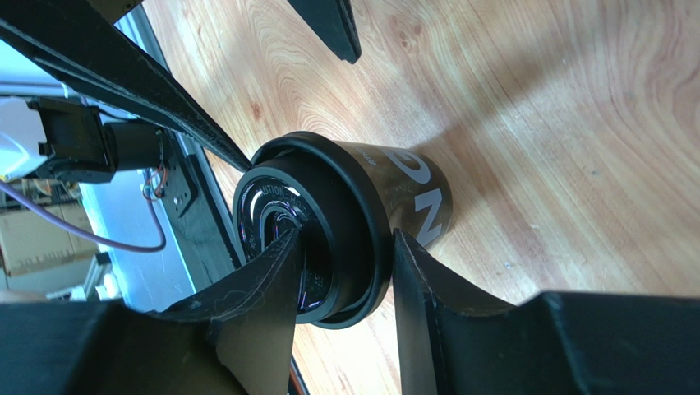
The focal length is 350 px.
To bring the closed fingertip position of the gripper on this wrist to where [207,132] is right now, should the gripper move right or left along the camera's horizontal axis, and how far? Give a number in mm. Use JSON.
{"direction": "left", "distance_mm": 51}

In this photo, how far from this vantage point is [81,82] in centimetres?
13.9

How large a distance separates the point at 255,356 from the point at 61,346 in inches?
1.71

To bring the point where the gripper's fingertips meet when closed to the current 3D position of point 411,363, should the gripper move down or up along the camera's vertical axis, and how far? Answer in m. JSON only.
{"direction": "down", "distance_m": 0.023}

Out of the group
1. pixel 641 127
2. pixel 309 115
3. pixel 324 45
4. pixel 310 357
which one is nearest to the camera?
pixel 641 127

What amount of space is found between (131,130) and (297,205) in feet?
1.289

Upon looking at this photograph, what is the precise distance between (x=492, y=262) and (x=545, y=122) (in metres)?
0.082

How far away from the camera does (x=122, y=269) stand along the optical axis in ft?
2.417

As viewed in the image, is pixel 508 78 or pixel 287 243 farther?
pixel 508 78

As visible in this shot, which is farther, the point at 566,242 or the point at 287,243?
the point at 566,242

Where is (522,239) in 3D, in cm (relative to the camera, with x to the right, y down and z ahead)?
(9.5, 2.4, 18.9)

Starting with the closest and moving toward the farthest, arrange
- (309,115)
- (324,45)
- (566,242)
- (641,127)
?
1. (641,127)
2. (566,242)
3. (324,45)
4. (309,115)

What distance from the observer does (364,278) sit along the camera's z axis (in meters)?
0.139

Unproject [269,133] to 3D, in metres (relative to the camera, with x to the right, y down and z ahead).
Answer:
(-0.070, -0.056, 0.324)

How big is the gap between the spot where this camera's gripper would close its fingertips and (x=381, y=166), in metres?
0.037

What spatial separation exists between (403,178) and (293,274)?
0.260 ft

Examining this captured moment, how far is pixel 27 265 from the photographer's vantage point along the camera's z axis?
3.106 m

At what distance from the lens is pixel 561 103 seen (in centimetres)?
16.7

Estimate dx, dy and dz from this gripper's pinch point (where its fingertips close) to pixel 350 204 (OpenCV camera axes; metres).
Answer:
(0.002, -0.014, -0.014)

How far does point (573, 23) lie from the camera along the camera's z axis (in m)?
0.159

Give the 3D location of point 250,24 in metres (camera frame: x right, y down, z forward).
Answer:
(-0.086, -0.154, 0.317)

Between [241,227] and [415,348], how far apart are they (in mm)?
110

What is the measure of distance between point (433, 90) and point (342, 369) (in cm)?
24.3

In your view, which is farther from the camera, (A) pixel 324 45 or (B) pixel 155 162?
(B) pixel 155 162

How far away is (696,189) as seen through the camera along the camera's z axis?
14.1 centimetres

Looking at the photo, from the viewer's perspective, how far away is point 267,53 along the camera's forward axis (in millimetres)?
307

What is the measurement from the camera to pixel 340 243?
13.0 cm
